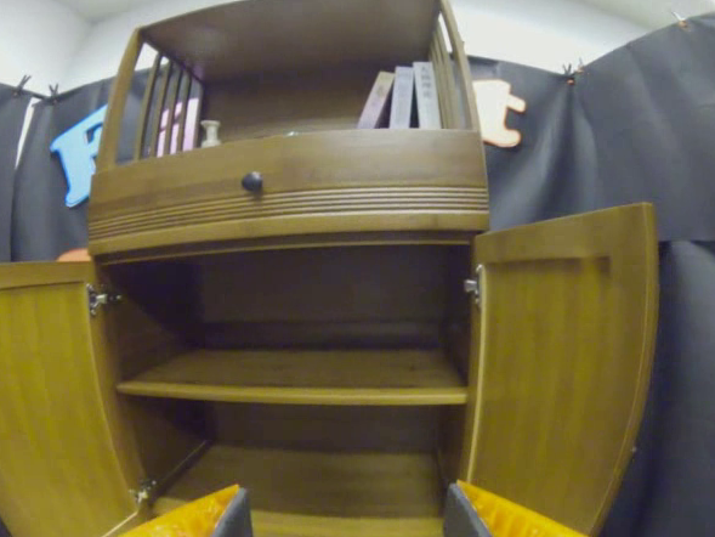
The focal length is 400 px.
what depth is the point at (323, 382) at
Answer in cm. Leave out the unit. 53.0
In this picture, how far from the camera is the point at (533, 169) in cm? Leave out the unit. 103.5
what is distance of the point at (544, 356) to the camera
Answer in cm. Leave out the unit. 29.9
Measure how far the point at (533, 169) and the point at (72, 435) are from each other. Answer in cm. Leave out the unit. 128.0
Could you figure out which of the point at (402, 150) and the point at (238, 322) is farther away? point at (238, 322)
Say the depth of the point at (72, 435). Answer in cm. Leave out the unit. 39.5
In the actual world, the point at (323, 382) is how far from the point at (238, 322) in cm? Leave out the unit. 36.3
